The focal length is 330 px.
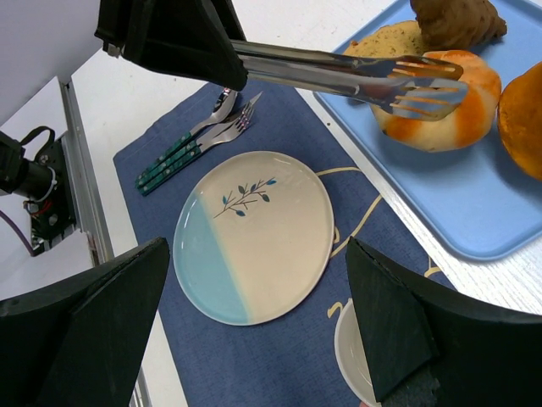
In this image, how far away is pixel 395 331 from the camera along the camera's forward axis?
99 millimetres

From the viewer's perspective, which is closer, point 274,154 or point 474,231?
point 474,231

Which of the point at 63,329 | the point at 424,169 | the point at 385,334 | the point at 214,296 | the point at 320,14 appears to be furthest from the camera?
the point at 320,14

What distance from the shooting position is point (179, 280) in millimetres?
406

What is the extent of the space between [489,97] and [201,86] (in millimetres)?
397

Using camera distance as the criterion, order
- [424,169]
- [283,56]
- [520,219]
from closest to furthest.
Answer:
[283,56], [520,219], [424,169]

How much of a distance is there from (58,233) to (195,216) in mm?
285

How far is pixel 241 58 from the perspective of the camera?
0.244 m

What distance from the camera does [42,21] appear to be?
664mm

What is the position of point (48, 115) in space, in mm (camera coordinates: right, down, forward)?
(-471, -196, 694)

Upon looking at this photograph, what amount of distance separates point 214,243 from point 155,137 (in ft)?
0.737

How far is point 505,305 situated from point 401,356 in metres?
0.244

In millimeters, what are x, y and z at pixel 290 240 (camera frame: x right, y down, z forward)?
(22, 35, 369)

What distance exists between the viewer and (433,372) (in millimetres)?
78

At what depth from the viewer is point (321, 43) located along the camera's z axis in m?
0.451

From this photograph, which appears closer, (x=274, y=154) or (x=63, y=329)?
(x=63, y=329)

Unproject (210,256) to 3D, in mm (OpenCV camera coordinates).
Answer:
(-74, 59, 406)

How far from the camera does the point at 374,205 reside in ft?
1.121

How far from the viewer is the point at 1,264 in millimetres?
599

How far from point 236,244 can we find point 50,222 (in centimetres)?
37.9

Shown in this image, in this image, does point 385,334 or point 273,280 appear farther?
point 273,280

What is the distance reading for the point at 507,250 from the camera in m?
0.281

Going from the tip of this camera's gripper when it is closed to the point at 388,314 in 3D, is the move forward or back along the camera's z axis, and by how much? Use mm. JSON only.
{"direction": "back", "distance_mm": 45}

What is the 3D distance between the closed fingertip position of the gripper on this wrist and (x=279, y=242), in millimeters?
226

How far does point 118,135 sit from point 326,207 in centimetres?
41.1

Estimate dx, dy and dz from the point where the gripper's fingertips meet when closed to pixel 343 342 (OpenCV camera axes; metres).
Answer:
(0.056, 0.076, 0.079)

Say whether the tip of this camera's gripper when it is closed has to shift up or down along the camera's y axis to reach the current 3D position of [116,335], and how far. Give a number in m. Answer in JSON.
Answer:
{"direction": "down", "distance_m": 0.019}
